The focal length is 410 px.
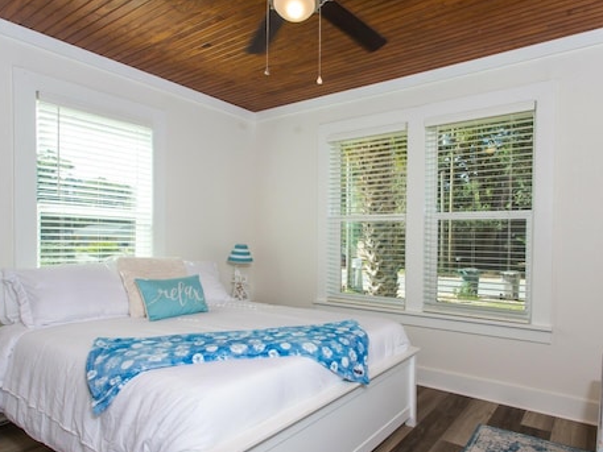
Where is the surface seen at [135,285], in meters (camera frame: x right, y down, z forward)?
(-1.15, 0.42, 2.96)

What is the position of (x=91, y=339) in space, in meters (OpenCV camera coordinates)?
(-1.08, 0.60, 2.21)

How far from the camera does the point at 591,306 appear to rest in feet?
8.34

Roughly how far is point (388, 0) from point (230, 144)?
2.43 meters

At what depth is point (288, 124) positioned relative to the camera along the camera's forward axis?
4.40m

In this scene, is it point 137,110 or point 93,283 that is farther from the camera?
point 137,110

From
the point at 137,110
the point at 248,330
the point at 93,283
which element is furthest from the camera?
the point at 137,110

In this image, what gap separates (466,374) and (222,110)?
3430 mm

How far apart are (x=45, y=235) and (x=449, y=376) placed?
3238mm

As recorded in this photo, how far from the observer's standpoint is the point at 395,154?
3661mm

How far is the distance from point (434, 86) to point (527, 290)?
1.81 m

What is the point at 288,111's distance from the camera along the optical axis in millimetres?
4373

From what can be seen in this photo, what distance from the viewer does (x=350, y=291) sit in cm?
395

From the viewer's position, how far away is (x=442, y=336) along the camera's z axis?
322 cm

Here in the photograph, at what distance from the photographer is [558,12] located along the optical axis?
2417mm

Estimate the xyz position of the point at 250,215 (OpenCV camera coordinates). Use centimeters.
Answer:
(-55, -11, 461)

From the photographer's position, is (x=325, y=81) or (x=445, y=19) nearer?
(x=445, y=19)

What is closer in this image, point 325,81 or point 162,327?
point 162,327

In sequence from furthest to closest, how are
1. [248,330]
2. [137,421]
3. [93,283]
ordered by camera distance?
[93,283] → [248,330] → [137,421]

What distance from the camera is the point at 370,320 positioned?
8.59 ft

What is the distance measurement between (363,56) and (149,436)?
283 centimetres

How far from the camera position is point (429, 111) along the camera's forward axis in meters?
3.36

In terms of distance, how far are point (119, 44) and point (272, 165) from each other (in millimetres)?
1808
